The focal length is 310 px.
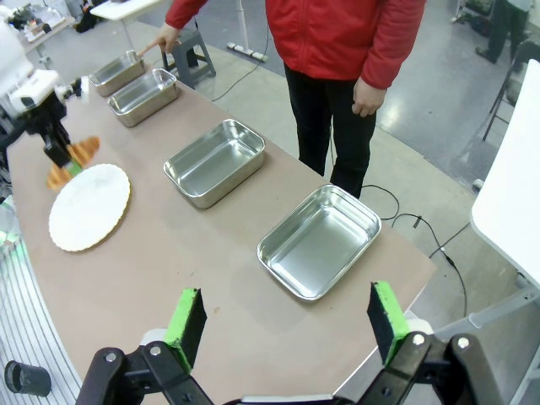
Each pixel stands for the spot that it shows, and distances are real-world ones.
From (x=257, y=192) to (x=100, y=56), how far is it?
140.03 inches

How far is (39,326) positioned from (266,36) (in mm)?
2916

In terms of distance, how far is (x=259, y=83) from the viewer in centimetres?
224.2

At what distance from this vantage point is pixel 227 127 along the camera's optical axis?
0.625 meters

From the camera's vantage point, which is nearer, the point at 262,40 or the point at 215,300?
the point at 215,300

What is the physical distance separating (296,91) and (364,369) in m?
1.160

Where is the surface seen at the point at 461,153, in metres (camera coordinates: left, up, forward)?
(-1.252, 0.364, 1.714)

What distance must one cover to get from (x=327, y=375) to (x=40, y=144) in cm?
100.0

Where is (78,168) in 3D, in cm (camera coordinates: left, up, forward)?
(37.3, 7.8, 50.9)

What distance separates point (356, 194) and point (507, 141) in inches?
31.83

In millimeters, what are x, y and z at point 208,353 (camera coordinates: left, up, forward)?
(96, -224, 431)

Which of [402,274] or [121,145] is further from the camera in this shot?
[121,145]

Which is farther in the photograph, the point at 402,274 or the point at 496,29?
the point at 496,29

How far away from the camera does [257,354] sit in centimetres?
42.6

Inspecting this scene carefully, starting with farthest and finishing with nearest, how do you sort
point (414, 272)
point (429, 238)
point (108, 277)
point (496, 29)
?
point (496, 29)
point (429, 238)
point (108, 277)
point (414, 272)

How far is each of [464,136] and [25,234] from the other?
2.379 meters

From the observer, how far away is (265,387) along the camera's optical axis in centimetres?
39.8

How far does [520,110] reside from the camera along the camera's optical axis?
696mm

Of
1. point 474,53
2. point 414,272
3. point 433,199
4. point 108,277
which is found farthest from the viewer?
point 474,53

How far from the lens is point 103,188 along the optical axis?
24.23 inches

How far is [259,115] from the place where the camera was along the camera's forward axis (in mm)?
2039

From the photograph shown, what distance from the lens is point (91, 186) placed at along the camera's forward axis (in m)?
0.623

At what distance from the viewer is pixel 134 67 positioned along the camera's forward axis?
2.720 feet
